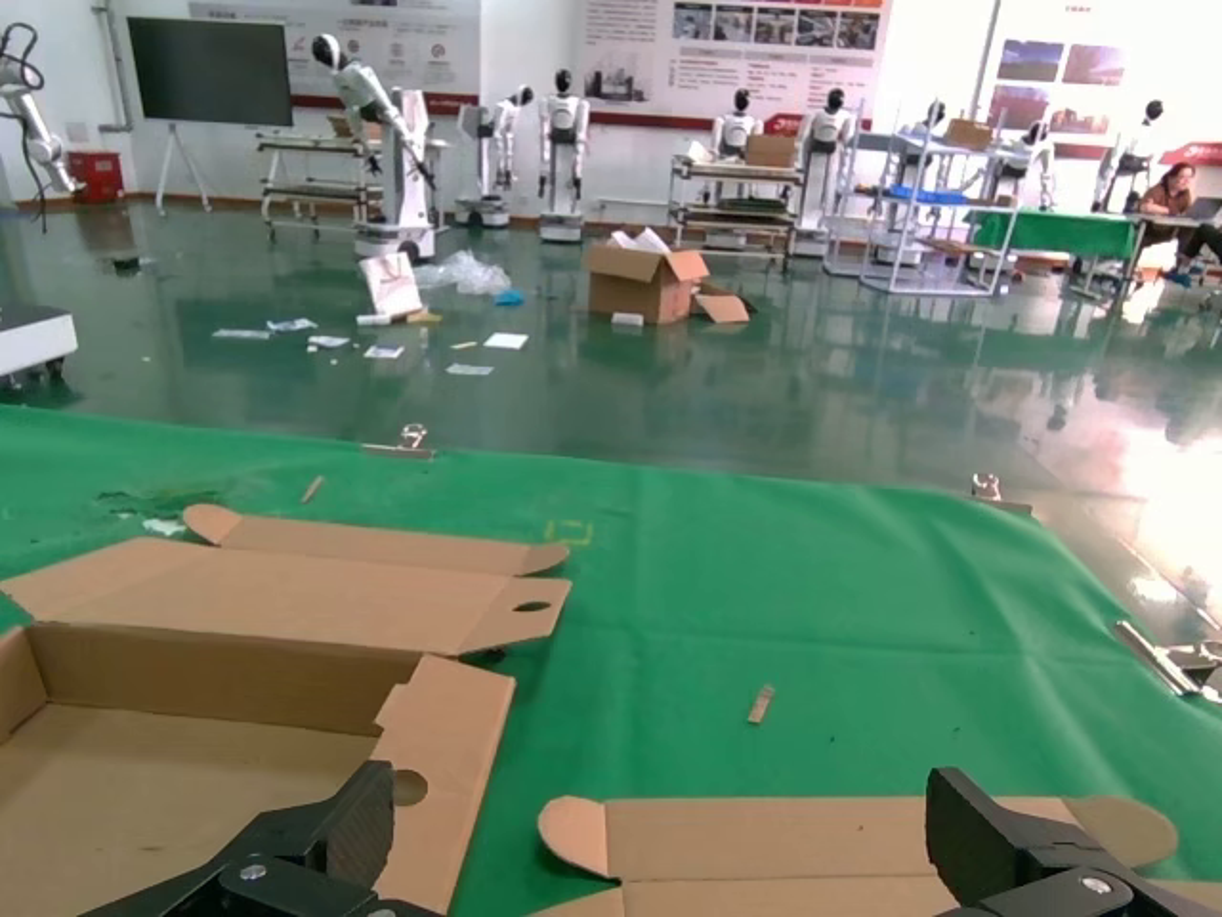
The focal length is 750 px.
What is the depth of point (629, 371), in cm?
359.0
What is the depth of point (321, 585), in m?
0.496
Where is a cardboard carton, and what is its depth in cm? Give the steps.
Pixel: (634, 281)
Opposite edges: (590, 280), (691, 290)
Span in pixels = √((691 - 590)² + (290 - 280)²) = 101 px
Actual span ≈ 58.2 cm
Depth = focal length · actual span / span in pixels = 750 · 58.2 / 101 = 432.2 cm
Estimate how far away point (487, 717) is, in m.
0.348
